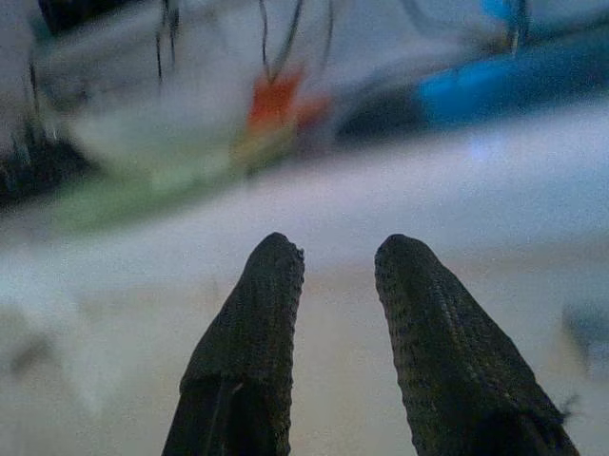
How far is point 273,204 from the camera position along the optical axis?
0.202m

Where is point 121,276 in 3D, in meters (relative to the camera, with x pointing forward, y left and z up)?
(0.239, 0.115, -0.030)

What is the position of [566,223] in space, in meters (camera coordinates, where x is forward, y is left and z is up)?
(0.155, -0.106, 0.002)

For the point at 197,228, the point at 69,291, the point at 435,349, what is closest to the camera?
the point at 435,349

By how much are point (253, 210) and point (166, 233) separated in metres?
0.053

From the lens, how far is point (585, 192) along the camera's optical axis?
0.147 meters

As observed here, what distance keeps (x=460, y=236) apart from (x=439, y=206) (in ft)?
0.058

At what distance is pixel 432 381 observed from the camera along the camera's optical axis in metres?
0.065

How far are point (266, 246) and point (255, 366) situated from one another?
3.8 cm

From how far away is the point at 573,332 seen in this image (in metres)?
0.178

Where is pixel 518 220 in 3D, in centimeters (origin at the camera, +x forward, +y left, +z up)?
(15.9, -8.8, 0.3)

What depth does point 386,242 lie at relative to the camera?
9.8 centimetres

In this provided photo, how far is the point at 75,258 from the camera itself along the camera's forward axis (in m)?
0.239

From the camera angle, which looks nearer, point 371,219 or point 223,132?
point 371,219

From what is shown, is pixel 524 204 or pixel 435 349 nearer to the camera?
pixel 435 349

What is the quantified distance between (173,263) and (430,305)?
0.596ft

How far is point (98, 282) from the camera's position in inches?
9.75

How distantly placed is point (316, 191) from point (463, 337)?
146 mm

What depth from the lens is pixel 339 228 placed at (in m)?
0.182

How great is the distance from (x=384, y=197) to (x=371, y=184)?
1.9 cm

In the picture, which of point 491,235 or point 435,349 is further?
point 491,235

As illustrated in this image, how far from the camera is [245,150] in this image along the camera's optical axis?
0.285 meters

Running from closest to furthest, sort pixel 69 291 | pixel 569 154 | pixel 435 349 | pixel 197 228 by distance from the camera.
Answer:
pixel 435 349
pixel 569 154
pixel 197 228
pixel 69 291
